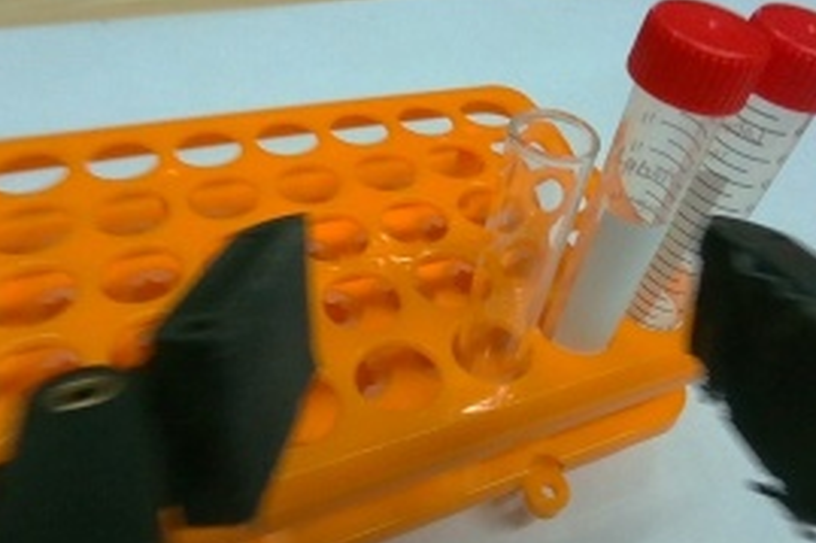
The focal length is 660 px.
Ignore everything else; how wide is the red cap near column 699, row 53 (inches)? Looks like 0.8 inches.
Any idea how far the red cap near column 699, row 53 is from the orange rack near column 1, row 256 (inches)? I get 6.0 inches.
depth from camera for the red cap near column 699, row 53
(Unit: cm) The red cap near column 699, row 53 sits about 10.1 centimetres away.
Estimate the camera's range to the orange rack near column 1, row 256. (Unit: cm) It's 15.0 centimetres away.
